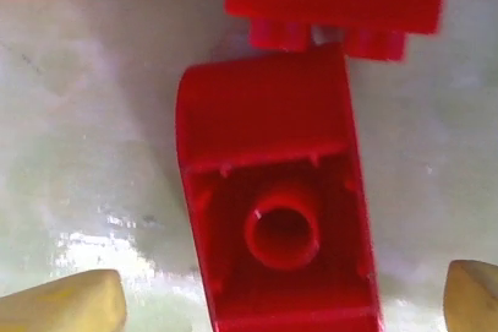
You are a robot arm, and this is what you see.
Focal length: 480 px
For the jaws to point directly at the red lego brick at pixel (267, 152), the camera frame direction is up.
